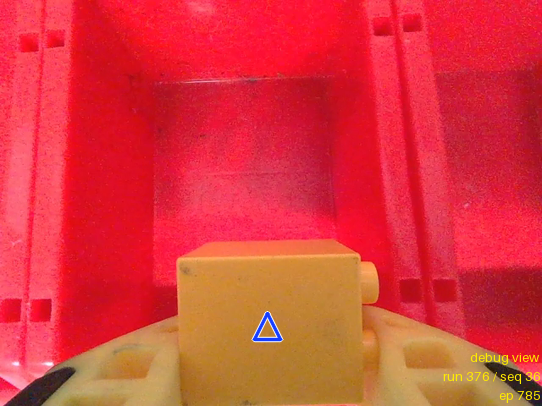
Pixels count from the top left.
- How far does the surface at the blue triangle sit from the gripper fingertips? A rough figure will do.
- around 0.03 m
